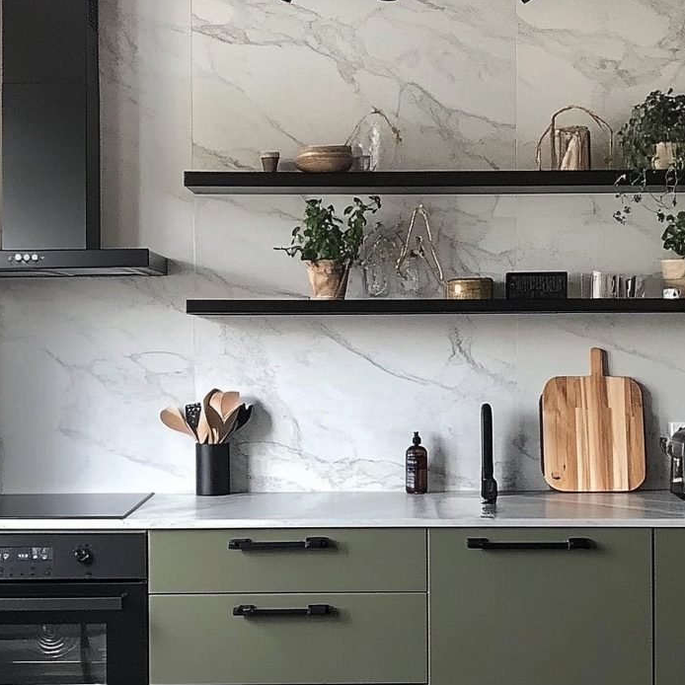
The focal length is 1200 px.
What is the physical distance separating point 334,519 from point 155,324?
3.43 ft

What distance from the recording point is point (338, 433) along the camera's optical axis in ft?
13.0

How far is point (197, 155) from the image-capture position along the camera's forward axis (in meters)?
3.98

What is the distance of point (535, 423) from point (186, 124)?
151cm

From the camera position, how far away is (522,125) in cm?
396

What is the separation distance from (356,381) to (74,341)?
0.93 m

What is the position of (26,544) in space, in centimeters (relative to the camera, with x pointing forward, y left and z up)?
(334, 88, -56)

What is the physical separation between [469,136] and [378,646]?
1689 millimetres

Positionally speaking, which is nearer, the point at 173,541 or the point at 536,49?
the point at 173,541

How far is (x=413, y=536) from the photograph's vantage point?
330 cm

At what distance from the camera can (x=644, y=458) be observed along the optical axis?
12.7ft

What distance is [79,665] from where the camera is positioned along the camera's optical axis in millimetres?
3326

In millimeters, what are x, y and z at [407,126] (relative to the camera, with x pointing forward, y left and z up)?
(3971, -212, 704)

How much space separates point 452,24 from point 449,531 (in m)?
1.70

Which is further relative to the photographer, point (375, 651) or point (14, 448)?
point (14, 448)

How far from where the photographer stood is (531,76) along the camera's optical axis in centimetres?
397

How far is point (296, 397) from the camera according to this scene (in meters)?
3.96

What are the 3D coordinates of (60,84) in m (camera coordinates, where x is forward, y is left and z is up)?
(3.78, 0.87, 0.79)

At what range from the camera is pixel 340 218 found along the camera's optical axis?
13.0 ft

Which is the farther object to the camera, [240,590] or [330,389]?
[330,389]

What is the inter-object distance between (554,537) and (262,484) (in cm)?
109
